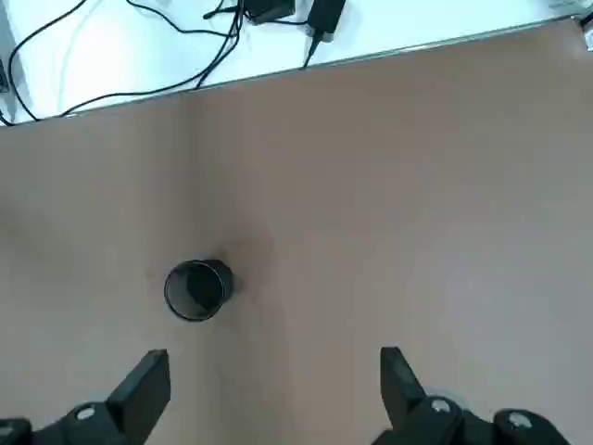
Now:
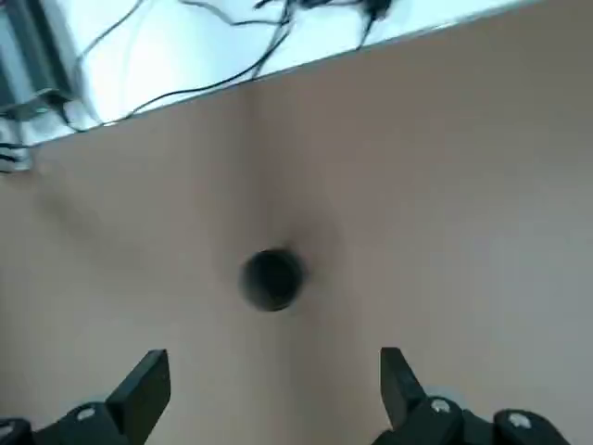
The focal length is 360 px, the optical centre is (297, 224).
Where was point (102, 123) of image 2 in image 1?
[36, 118]
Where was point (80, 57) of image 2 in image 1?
[16, 50]
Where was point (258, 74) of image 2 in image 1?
[203, 84]
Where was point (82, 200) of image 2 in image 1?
[9, 197]
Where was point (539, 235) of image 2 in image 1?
[461, 259]
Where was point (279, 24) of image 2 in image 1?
[227, 36]
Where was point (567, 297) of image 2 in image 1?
[482, 319]
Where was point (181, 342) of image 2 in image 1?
[104, 350]
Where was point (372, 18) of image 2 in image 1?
[316, 39]
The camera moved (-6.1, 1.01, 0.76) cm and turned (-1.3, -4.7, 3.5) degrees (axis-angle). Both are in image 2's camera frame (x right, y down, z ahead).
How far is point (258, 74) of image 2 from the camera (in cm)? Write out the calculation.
Same point in image 1: (203, 84)
Lens distortion: small
With the camera's turn undone = (203, 84) rotated by (1.3, 4.7, -3.5) degrees = (225, 82)
Shift in x = 225 - 258 = -33 px
Pixels from centre = 225 - 297 = -72 px
Depth = (focal length * move right - pixels from centre * move ahead) / shift = (360 * (-6.1) - (-72) * 0.76) / (-33) = (-2196 - (-54.72)) / (-33) = -2141.28 / (-33) = 64.9 cm
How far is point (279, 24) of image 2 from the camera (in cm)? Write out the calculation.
Same point in image 1: (227, 36)
Lens distortion: small
With the camera's turn undone = (227, 36) rotated by (1.3, 4.7, -3.5) degrees = (245, 32)
Shift in x = 245 - 279 = -34 px
Pixels from centre = 245 - 297 = -52 px
Depth = (focal length * move right - pixels from centre * move ahead) / shift = (360 * (-6.1) - (-52) * 0.76) / (-34) = (-2196 - (-39.52)) / (-34) = -2156.48 / (-34) = 63.4 cm
